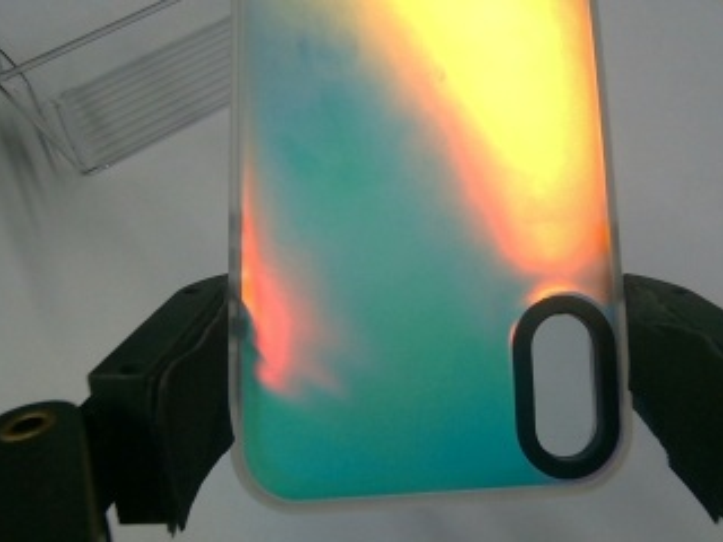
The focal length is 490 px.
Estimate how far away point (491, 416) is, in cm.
7.7
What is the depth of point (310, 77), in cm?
8.3
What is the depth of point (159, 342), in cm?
6.9
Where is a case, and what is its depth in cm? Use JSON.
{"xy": [412, 224], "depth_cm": 8.0}
